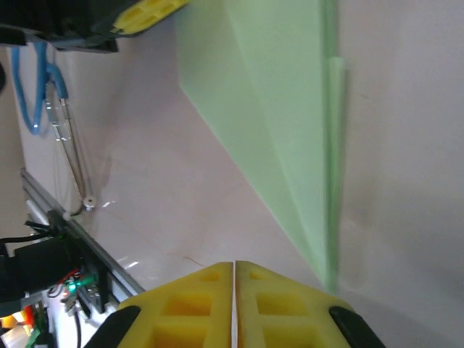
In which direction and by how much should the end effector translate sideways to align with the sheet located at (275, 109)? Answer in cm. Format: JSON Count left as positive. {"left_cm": -1.8}
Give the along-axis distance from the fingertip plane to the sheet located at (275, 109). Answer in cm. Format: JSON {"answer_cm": 5.7}
